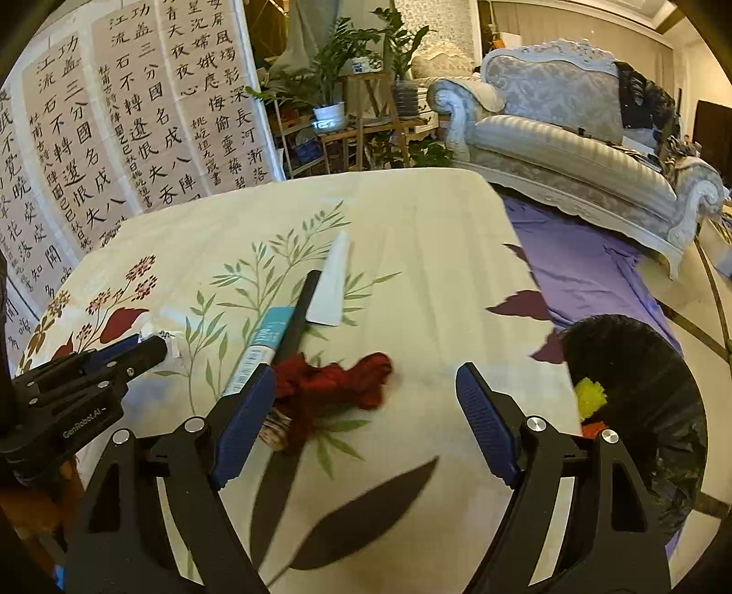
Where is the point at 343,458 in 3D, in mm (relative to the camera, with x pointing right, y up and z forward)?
(-12, -83, 127)

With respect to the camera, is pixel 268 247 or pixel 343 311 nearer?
pixel 343 311

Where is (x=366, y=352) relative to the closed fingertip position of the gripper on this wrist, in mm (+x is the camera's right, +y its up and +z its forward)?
(-1, 1, 41)

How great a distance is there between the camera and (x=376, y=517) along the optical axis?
0.337ft

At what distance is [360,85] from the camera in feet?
3.72

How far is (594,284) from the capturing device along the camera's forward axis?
94.2 centimetres

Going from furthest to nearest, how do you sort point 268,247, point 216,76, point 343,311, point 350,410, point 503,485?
1. point 216,76
2. point 268,247
3. point 343,311
4. point 350,410
5. point 503,485

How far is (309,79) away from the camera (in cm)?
106.8

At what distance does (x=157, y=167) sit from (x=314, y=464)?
1120mm

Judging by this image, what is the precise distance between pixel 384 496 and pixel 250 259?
0.24 metres

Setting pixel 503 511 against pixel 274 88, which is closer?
pixel 503 511

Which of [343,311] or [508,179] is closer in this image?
[343,311]

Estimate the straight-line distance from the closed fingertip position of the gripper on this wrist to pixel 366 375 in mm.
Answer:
10

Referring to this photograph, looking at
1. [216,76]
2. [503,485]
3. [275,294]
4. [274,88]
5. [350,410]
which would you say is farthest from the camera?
[274,88]

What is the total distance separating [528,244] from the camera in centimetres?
117.4

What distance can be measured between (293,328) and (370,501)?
0.388 feet

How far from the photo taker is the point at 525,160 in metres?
1.24

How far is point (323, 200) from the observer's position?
1.085 feet

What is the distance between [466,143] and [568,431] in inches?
67.64

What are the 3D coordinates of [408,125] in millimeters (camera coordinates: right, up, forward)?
(208, 861, 1236)

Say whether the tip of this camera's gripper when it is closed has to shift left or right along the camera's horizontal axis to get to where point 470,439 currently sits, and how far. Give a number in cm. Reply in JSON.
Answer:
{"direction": "right", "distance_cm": 5.1}

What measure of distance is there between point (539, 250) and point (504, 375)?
1.25 m

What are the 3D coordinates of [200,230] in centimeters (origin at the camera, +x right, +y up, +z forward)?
(-22.9, 8.9, 33.3)

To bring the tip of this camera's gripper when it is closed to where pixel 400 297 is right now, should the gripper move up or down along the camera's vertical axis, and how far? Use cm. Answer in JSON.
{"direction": "up", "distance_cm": 3.5}

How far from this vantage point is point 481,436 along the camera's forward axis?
8.5cm

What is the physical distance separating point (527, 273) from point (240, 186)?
118.2 cm

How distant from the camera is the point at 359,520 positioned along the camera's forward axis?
0.10 meters
